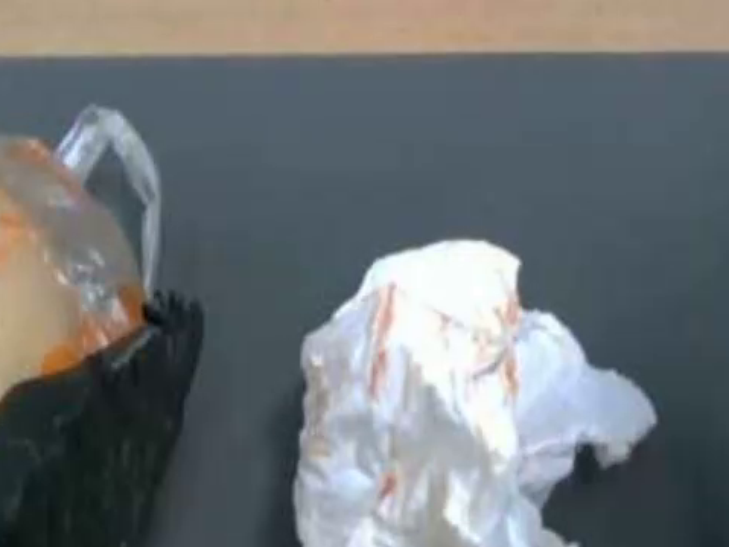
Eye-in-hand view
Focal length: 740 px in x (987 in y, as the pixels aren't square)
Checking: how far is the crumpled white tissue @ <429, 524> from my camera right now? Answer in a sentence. The crumpled white tissue @ <429, 524> has a depth from the camera of 3.9 inches.
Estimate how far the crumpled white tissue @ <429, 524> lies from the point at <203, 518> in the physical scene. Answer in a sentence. The straight-line distance between the point at <203, 518> and the crumpled white tissue @ <429, 524> is 2.0 inches.
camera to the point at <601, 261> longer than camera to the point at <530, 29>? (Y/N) N.
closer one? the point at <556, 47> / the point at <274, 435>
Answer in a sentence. Between the point at <274, 435> and the point at <556, 47>, the nearer to the camera turns out to be the point at <274, 435>.
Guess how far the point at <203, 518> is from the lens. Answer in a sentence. Along the camera's viewing axis, the point at <203, 518> is 5.2 inches out.
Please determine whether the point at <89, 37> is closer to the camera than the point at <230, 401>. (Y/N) N.
